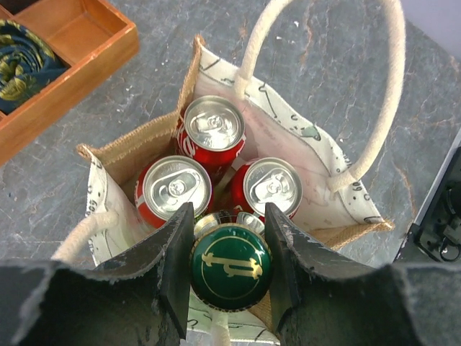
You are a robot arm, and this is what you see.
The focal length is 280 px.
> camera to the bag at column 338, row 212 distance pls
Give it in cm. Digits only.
24.2
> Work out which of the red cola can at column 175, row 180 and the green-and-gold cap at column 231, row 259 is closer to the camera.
green-and-gold cap
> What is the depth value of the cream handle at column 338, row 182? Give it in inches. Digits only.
8.8
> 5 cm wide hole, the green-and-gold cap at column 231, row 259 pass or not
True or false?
true
